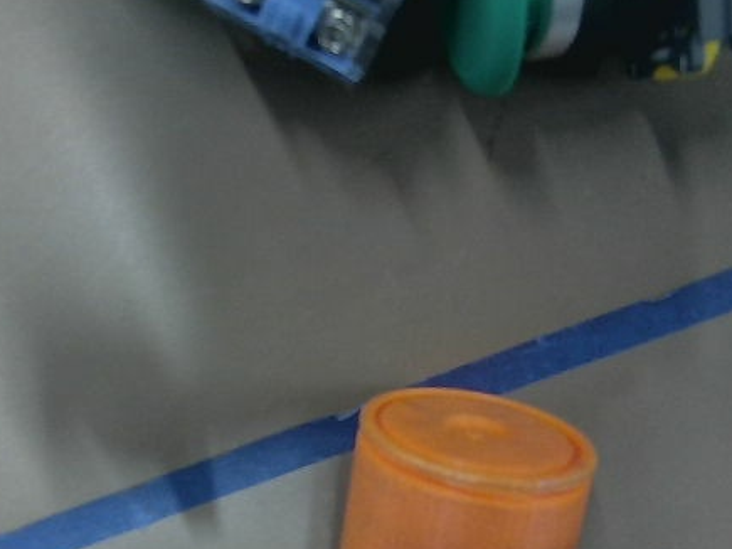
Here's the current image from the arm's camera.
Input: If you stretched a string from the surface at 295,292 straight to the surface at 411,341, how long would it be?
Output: The distance from the surface at 295,292 to the surface at 411,341 is 1.1 inches.
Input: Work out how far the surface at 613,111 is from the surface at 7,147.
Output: Taking depth into account, the surface at 613,111 and the surface at 7,147 are 4.9 inches apart.
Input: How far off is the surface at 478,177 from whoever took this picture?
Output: The range from the camera to the surface at 478,177 is 6.5 inches.
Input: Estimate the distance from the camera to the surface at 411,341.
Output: The camera is separated from the surface at 411,341 by 6.8 inches.
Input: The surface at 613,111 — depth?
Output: Looking through the camera, the surface at 613,111 is about 6.6 inches away.
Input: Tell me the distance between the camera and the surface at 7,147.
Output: The distance between the lens and the surface at 7,147 is 6.1 inches.
